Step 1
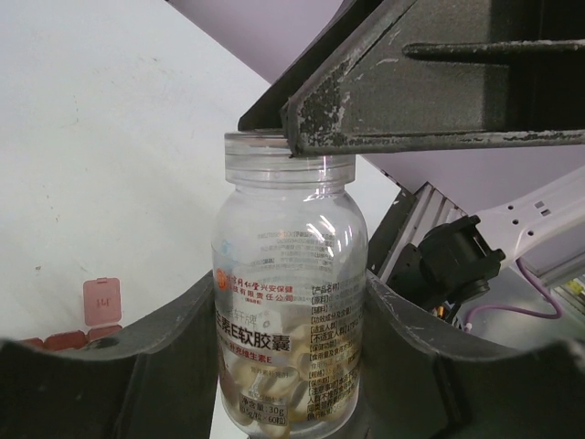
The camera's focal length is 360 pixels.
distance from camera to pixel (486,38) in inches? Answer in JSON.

{"answer_in": 3.8}

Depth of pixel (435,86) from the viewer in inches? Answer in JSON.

{"answer_in": 3.7}

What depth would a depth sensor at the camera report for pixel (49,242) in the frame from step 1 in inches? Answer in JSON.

{"answer_in": 13.7}

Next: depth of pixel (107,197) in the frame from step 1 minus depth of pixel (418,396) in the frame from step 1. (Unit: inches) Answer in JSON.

{"answer_in": 13.0}

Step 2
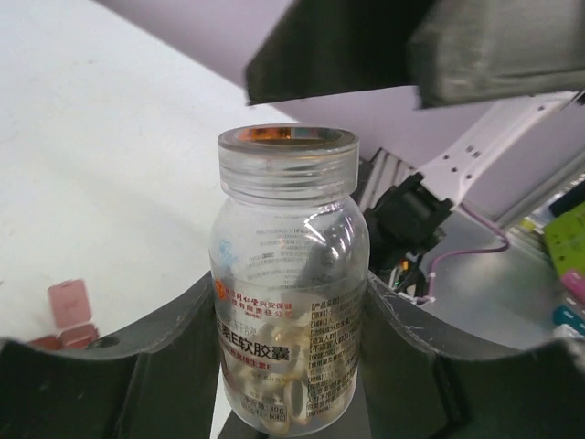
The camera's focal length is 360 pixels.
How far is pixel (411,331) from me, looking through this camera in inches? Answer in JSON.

{"answer_in": 3.4}

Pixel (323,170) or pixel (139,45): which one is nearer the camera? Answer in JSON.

{"answer": "pixel (323,170)"}

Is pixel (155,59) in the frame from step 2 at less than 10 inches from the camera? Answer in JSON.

{"answer": false}

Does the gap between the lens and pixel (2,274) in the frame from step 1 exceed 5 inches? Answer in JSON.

{"answer": true}

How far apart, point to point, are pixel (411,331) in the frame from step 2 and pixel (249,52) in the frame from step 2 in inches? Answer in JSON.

{"answer_in": 29.8}

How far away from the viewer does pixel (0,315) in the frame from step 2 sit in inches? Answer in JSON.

{"answer_in": 12.5}

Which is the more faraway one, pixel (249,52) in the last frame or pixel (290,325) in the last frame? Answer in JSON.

{"answer": "pixel (249,52) in the last frame"}

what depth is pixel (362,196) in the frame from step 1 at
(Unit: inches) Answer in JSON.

{"answer_in": 24.4}

